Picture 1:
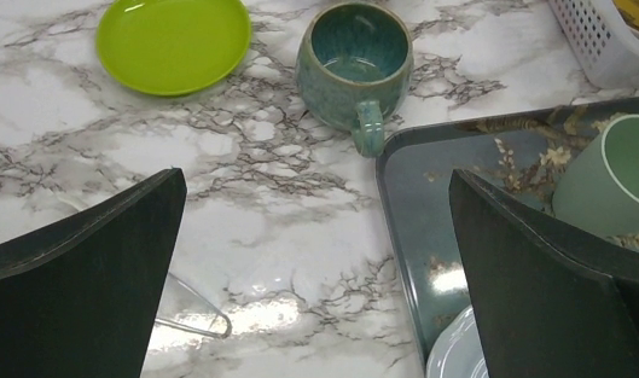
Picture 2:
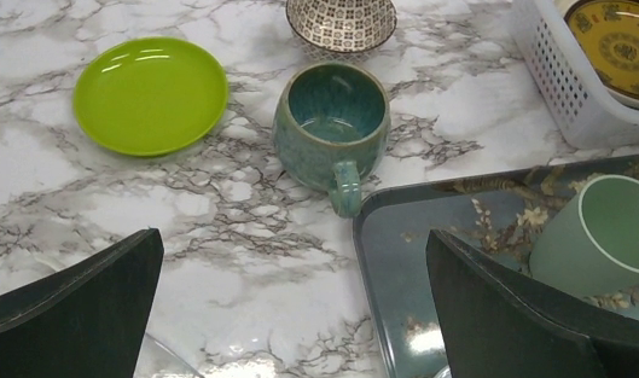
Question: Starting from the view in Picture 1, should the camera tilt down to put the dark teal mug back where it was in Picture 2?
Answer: no

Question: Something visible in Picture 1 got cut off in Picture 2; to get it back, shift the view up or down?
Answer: down

